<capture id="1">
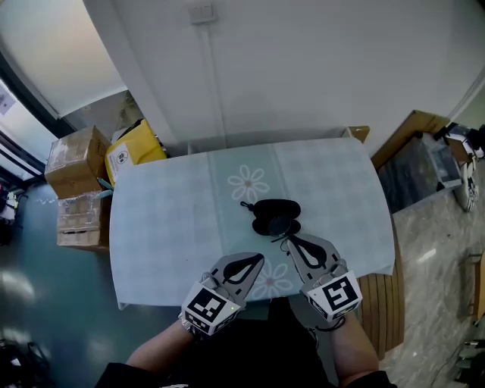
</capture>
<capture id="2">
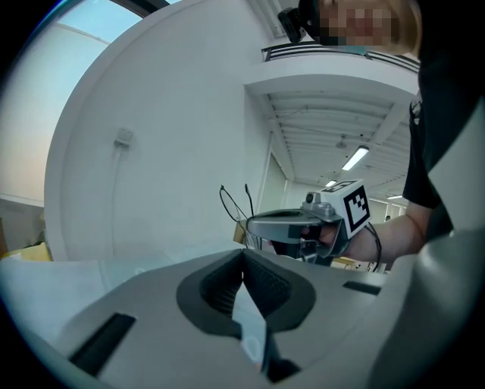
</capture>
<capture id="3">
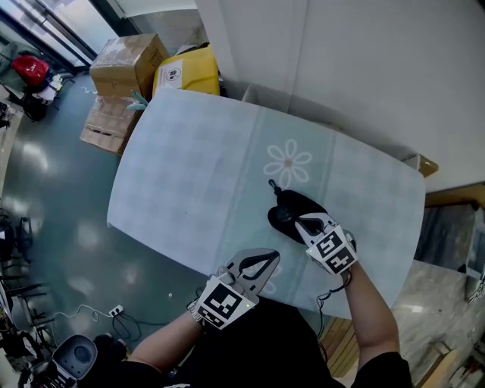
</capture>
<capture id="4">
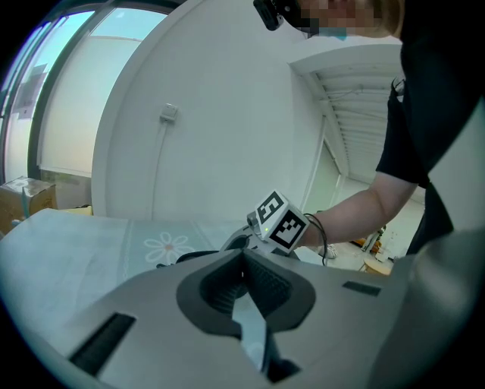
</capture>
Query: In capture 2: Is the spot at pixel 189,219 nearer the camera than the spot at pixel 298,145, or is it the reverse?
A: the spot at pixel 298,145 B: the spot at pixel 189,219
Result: B
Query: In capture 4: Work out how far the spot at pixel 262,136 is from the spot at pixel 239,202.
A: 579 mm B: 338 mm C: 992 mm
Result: A
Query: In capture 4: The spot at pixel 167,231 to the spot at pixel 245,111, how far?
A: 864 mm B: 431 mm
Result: A
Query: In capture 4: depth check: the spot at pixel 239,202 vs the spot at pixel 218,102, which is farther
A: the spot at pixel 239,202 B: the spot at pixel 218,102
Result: A
